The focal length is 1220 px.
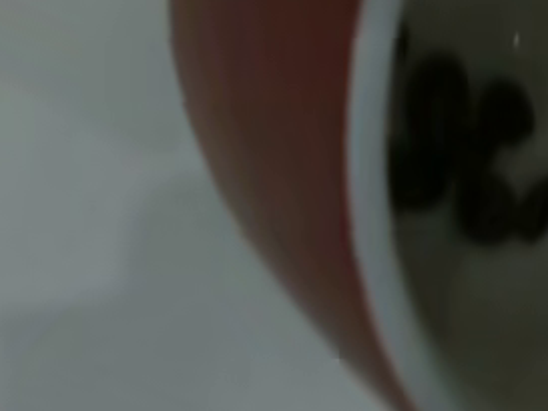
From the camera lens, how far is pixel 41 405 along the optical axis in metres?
0.18

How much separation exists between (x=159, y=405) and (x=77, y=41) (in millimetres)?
58

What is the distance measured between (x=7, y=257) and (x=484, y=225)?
2.78 inches

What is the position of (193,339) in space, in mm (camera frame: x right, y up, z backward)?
(-12, -21, -185)

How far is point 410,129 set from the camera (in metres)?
0.18

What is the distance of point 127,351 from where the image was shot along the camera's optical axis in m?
0.18

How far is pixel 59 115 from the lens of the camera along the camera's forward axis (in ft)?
0.56

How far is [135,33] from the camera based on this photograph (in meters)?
0.17

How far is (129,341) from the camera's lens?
7.24 inches

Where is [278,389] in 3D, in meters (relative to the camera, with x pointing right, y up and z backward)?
(0.001, -0.029, -0.190)

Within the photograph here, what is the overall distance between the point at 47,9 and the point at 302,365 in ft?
0.22

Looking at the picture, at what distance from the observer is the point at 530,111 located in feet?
0.59

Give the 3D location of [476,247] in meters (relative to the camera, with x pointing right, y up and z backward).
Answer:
(0.030, -0.006, -0.184)

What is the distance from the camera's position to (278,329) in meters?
0.19

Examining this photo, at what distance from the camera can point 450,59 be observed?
17.6cm
